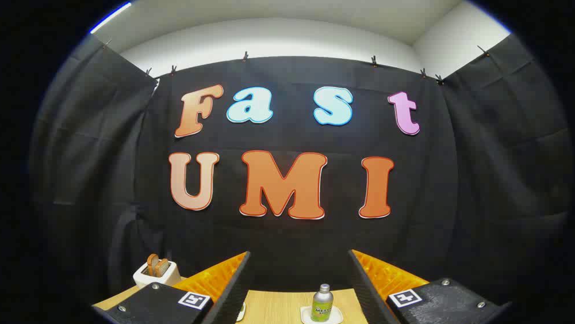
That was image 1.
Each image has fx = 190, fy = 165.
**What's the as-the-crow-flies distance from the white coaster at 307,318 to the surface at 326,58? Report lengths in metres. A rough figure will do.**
Approx. 1.32 meters

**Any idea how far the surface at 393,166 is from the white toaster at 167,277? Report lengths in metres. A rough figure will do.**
Approx. 1.01 meters

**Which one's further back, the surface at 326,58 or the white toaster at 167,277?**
The surface at 326,58

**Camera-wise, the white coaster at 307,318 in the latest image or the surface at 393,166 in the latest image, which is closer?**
The white coaster at 307,318 in the latest image

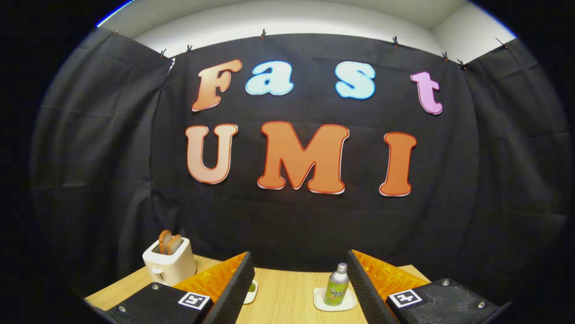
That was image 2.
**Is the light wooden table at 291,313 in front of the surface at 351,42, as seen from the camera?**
Yes

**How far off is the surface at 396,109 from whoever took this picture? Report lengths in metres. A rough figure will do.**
Approx. 0.70 meters

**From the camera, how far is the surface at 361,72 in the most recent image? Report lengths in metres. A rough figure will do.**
Approx. 0.73 meters

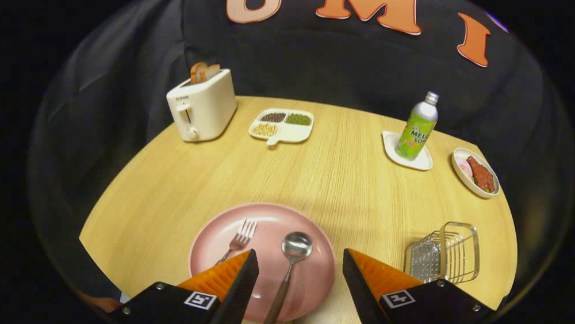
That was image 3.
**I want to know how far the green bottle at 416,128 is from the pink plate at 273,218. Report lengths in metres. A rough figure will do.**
Approx. 0.36 meters

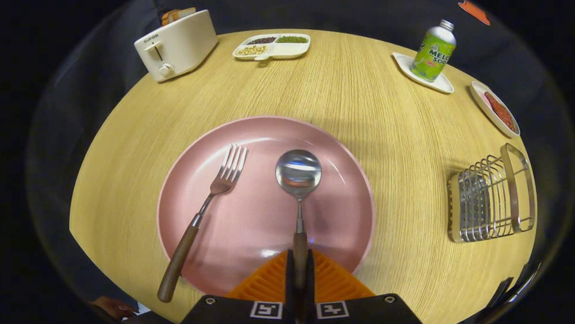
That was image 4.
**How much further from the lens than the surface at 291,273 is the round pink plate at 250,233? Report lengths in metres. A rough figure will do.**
Approx. 0.07 meters

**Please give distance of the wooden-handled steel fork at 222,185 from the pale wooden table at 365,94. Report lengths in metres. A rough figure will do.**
Approx. 0.25 meters

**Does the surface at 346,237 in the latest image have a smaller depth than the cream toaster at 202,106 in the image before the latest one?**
Yes

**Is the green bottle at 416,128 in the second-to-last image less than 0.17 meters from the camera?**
No

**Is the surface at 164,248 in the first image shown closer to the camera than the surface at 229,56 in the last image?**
No

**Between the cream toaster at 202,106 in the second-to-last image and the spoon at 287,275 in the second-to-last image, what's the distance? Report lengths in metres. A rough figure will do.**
Approx. 0.41 meters

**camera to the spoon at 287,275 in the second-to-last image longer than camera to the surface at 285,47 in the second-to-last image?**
No

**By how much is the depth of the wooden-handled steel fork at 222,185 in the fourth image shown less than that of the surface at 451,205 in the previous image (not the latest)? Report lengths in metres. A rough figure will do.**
0.09 meters

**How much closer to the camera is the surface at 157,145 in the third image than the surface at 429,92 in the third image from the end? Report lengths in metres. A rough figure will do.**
0.20 meters

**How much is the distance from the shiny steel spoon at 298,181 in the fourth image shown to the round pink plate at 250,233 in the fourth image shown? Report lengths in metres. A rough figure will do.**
Approx. 0.07 meters

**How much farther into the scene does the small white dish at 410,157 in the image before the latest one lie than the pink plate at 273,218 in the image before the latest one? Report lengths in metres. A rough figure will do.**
Approx. 0.10 meters

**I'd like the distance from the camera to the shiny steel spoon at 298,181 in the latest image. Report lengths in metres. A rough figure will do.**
Approx. 0.17 meters

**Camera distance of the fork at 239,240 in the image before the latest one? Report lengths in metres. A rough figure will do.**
Approx. 0.25 meters

